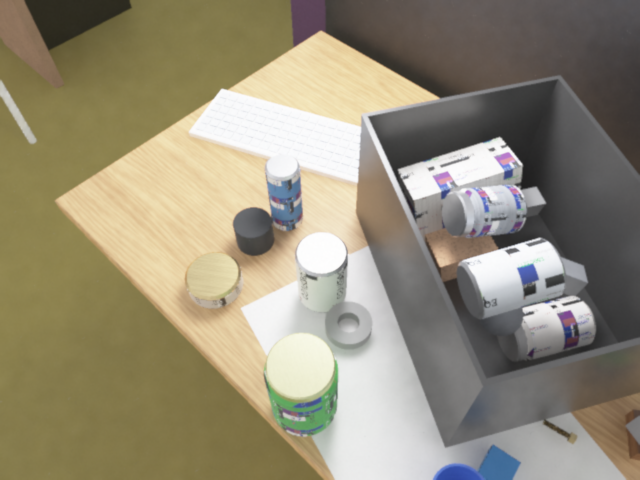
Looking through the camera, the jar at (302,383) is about 24.9 inches away.
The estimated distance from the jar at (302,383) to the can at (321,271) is 6.7 inches.
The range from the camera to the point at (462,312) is 32.8 inches.
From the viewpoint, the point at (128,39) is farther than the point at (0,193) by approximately 21.0 inches.
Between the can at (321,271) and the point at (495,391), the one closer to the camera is the point at (495,391).
